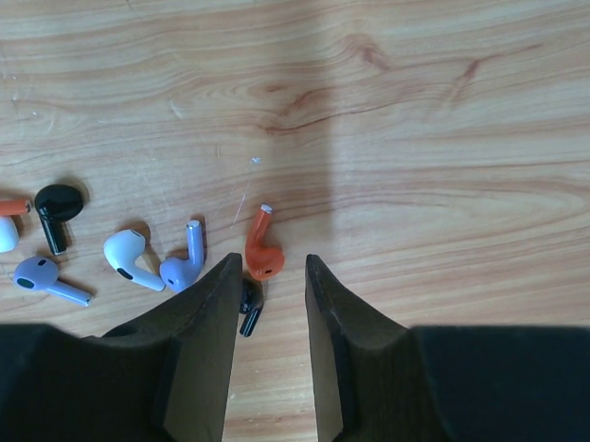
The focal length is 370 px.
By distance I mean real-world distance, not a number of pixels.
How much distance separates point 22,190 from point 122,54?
7.1 cm

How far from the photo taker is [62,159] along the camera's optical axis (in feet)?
0.471

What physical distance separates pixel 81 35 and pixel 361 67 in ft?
0.329

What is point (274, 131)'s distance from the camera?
0.144 meters

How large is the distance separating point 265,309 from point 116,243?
74mm

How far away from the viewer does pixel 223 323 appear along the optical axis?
0.360ft

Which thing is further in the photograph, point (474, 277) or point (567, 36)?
point (474, 277)

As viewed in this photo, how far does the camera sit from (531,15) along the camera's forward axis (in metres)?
0.131

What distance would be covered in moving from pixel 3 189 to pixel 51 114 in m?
0.040

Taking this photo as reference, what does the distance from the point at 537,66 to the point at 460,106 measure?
31mm

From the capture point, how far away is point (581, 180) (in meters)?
0.159

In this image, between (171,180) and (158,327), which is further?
(171,180)

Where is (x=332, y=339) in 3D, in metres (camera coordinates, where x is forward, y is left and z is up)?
(0.069, -0.007, -0.022)

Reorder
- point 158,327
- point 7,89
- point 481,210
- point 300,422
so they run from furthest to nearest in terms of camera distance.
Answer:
1. point 300,422
2. point 481,210
3. point 7,89
4. point 158,327

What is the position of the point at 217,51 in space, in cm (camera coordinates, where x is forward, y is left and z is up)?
(13.1, 2.8, 6.1)

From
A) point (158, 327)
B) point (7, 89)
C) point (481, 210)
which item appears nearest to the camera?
point (158, 327)

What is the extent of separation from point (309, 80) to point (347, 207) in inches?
2.14

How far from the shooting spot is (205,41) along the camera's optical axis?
0.129 meters

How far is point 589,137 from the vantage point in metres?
0.152

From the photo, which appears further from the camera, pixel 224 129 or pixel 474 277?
pixel 474 277

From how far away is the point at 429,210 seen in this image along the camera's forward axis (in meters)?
0.162

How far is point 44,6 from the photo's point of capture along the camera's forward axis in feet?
0.400

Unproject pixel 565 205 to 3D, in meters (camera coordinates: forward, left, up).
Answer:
(0.164, -0.121, 0.007)
